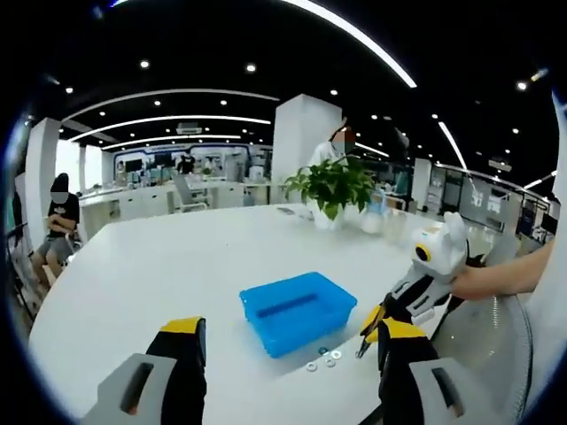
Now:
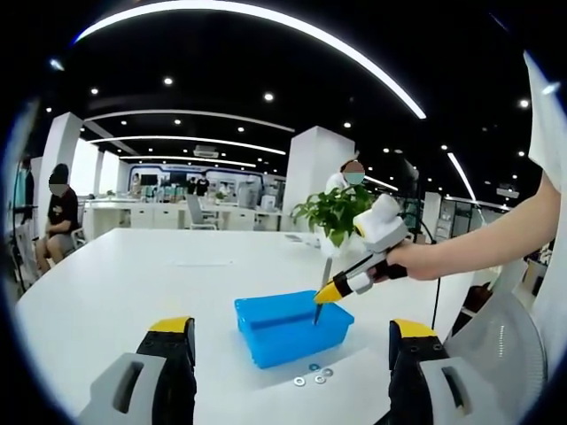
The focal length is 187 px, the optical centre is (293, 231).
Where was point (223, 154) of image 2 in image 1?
[207, 129]
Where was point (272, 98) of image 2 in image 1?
[254, 69]
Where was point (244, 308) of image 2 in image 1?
[250, 300]
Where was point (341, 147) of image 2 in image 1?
[328, 114]
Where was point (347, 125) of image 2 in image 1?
[334, 92]
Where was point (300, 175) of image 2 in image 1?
[287, 144]
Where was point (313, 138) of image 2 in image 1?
[298, 106]
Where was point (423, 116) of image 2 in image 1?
[414, 85]
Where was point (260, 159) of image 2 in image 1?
[244, 130]
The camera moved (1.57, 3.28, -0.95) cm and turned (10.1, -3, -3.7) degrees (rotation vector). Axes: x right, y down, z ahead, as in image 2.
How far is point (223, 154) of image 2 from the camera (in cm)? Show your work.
Same point in image 1: (207, 129)
Lens distortion: too large to triangulate
Depth by eye ≈ 453.9 cm
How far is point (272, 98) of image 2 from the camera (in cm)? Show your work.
Same point in image 1: (254, 69)
Lens distortion: too large to triangulate
Depth by eye ≈ 247.0 cm
